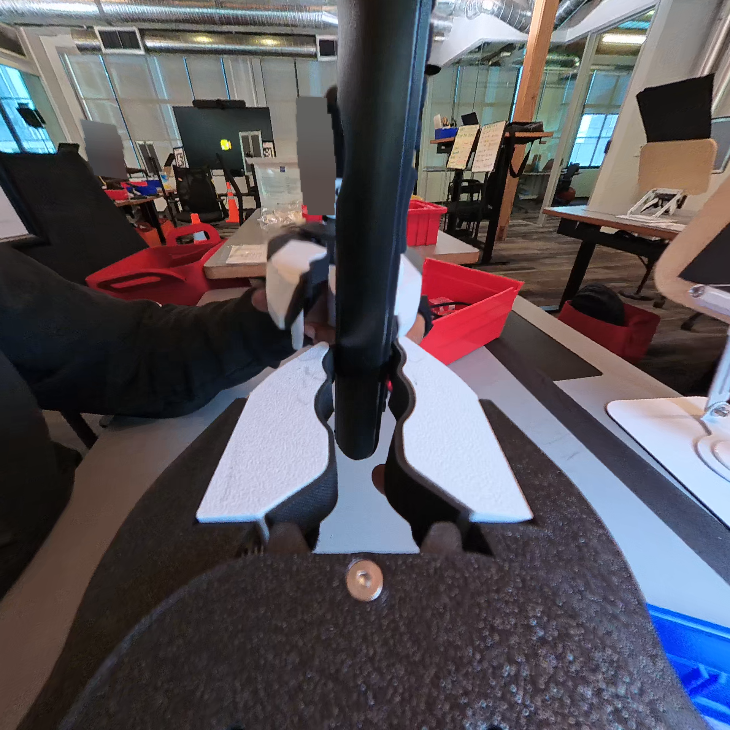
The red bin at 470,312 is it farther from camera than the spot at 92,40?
no

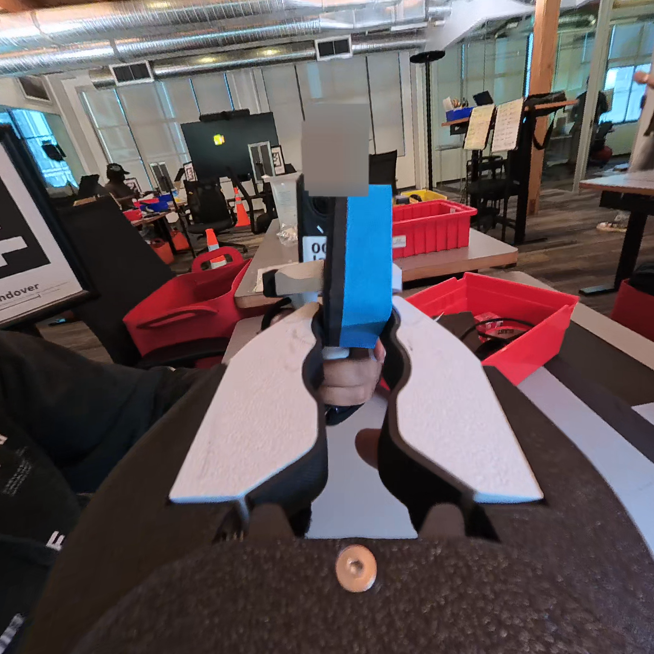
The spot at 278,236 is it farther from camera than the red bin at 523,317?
yes

